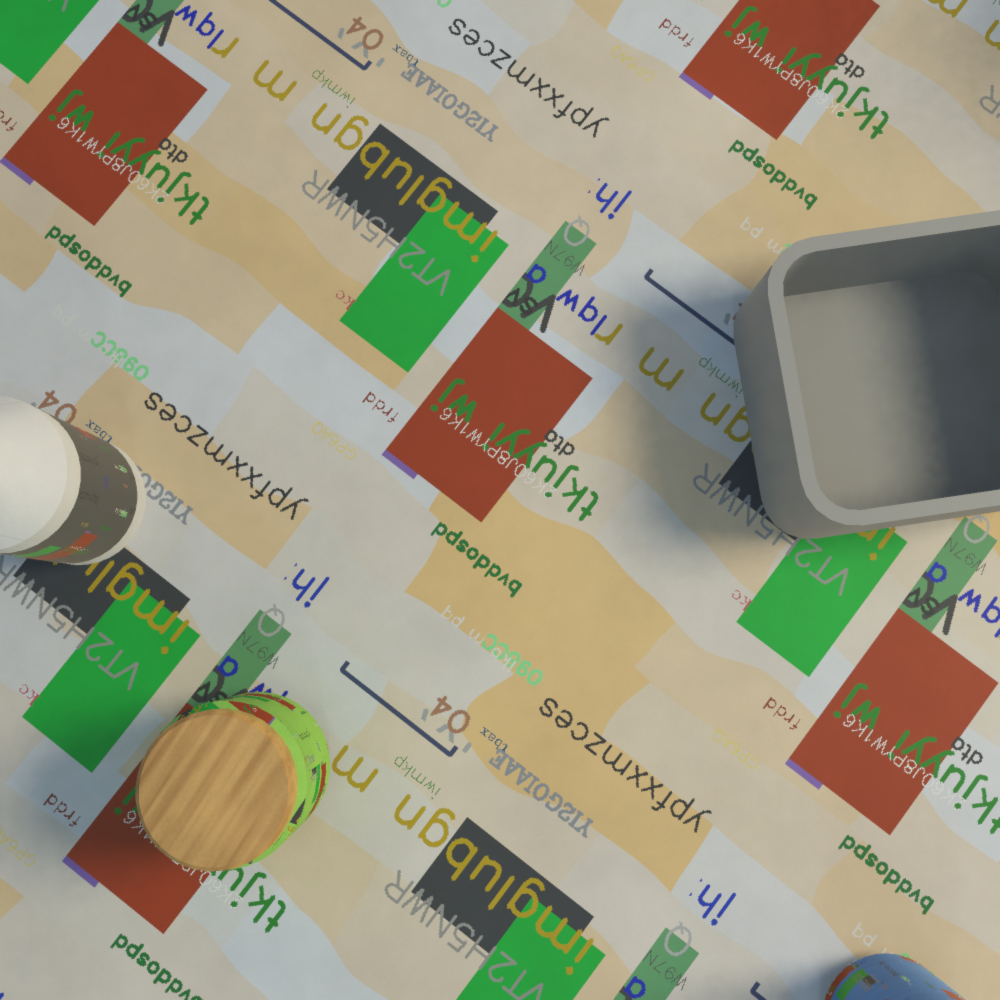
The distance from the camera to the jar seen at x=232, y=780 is 52 cm.
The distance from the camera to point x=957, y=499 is 55 cm.
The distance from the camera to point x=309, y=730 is 58 cm.
